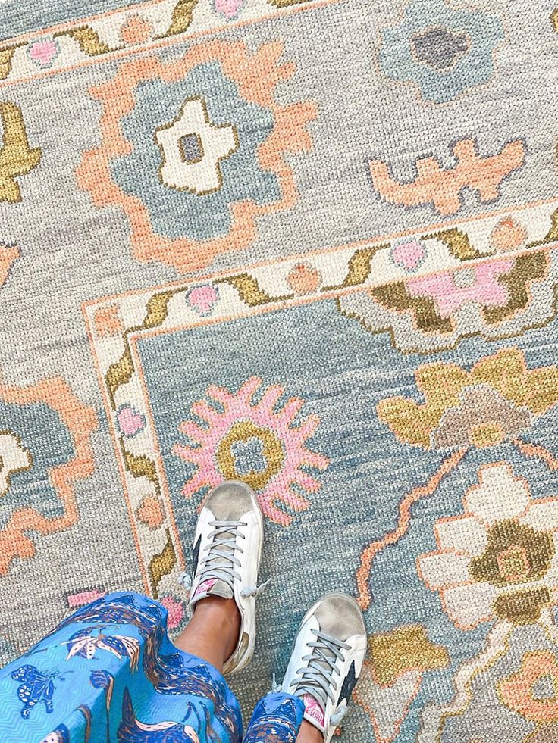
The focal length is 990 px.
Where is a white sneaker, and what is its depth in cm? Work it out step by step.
Location: (230, 559)
Endpoints: (226, 483), (235, 669)
Span in the image = sqrt((235 - 226)**2 + (669 - 483)**2) = 186 px
Real span ~ 26.0 cm
Depth = focal length * real span / span in the image = 990 * 26.0 / 186 = 138.4 cm
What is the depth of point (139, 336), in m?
1.414
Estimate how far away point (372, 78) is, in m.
1.392
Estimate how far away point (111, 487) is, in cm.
141.7
